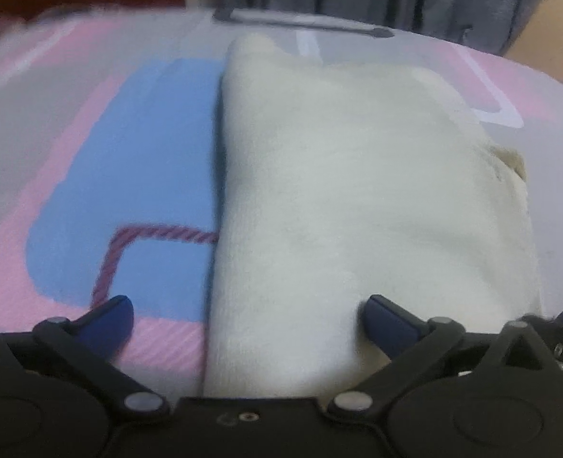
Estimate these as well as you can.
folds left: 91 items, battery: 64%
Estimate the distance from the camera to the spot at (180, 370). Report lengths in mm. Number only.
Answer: 132
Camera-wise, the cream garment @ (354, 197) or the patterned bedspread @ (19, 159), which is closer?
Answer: cream garment
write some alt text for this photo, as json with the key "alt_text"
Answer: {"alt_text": "a gripper's two fingers near a folded cream cloth on a pink, blue and grey patterned cover"}
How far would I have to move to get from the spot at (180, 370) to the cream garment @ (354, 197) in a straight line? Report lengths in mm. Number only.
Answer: 104
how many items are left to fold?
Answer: 91 items
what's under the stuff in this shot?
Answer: a patterned bedspread
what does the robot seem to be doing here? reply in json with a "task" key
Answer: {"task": "folding or handling a piece of cloth"}
